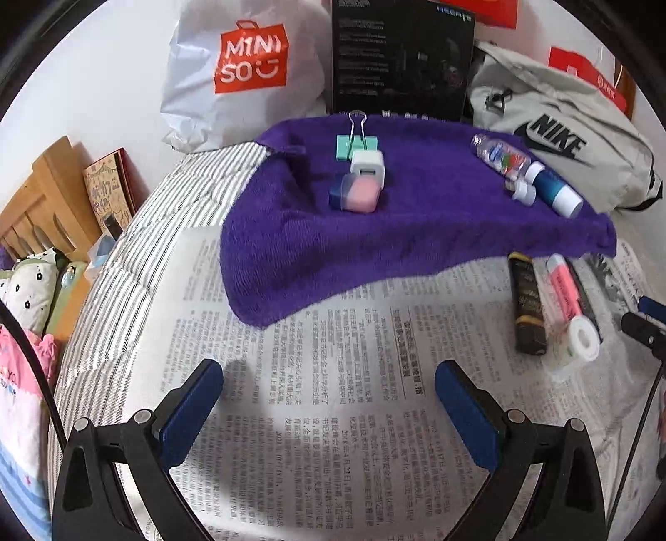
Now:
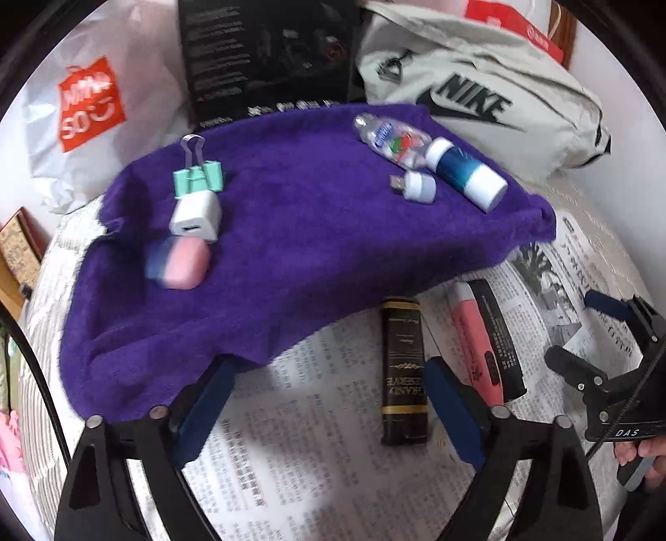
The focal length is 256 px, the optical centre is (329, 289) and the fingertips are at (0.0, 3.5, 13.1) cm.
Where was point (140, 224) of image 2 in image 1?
[306, 163]
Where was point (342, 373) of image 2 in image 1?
[486, 293]
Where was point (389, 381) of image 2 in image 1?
[521, 300]
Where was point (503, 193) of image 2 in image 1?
[580, 208]
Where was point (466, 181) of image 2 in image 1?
[554, 196]
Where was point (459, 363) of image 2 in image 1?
[557, 309]
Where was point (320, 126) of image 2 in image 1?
[446, 137]
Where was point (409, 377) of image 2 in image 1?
[533, 300]
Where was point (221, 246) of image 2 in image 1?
[387, 194]
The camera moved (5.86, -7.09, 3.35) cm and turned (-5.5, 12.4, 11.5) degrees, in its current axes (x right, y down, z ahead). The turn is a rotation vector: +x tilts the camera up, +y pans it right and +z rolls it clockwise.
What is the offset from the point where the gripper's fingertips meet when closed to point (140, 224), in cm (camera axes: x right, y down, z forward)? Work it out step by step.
In image 1: (306, 163)
Lens distortion: noticeable, but triangulation still works here
With the camera's turn undone = (306, 163) rotated by (5.5, -12.4, -11.5) degrees = (215, 136)
Disparity in y = 136 - 224 = -88 px
Pixels from centre = 136 - 289 = -153 px
Depth = (focal length * move down - pixels from centre * move ahead) / disparity = (256 * (-7.09) - (-153) * 3.35) / (-88) = (-1815.04 - (-512.55)) / (-88) = -1302.49 / (-88) = 14.8 cm
Right of the camera ~ -14.1 cm
Down from the camera ~ -4.8 cm
Offset = (right, down, depth) - fingertips = (-14.1, -4.8, 14.8) - (0.0, 3.5, 13.1) = (-14.1, -8.3, 1.7) cm
Would the fingertips close on that exact spot? no
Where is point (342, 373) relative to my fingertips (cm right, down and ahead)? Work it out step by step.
In image 1: (486, 293)
Lens distortion: noticeable, but triangulation still works here
With the camera's turn undone = (486, 293) rotated by (5.5, -12.4, -11.5) degrees = (415, 246)
Disparity in y = 246 - 373 = -127 px
Pixels from centre = 246 - 289 = -43 px
Depth = (focal length * move down - pixels from centre * move ahead) / disparity = (256 * (-7.09) - (-43) * 3.35) / (-127) = (-1815.04 - (-144.05)) / (-127) = -1670.99 / (-127) = 13.2 cm
Right of the camera ~ 0.7 cm
Down from the camera ~ 4.5 cm
Offset = (right, down, depth) - fingertips = (0.7, 4.5, 13.2) - (0.0, 3.5, 13.1) = (0.7, 1.0, 0.1) cm
Would the fingertips close on that exact spot? maybe
